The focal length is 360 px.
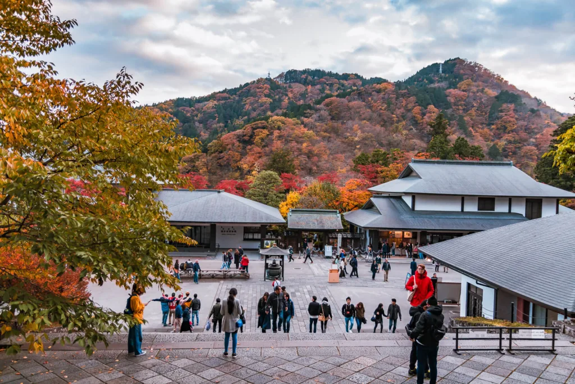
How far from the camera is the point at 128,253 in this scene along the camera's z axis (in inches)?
209

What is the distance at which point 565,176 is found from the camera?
4009 centimetres

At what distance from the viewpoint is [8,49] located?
6.86 metres

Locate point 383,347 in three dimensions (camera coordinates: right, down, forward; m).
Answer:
(2.08, 3.39, 7.94)

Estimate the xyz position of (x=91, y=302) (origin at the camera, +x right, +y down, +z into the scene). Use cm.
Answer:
(-289, 163, 539)

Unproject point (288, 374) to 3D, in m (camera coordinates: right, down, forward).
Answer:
(0.02, 3.32, 6.64)

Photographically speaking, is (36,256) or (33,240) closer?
(33,240)

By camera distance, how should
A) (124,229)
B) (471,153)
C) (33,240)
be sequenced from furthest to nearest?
(471,153), (124,229), (33,240)

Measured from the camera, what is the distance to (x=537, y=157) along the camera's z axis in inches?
2323

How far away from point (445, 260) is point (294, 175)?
1231 inches

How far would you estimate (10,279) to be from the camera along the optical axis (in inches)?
212

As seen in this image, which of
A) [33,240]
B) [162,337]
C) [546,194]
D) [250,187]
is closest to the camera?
[33,240]

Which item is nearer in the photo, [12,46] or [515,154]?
[12,46]

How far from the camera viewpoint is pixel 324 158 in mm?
56625

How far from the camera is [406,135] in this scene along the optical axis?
221ft

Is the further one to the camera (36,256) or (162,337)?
(36,256)

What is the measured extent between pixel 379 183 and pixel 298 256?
702 inches

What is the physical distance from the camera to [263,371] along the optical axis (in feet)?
22.0

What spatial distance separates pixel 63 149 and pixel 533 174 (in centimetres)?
5838

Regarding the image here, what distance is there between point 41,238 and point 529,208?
3809cm

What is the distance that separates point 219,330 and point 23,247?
782 centimetres

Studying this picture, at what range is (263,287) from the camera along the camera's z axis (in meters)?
19.5

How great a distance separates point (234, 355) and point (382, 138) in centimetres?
6358
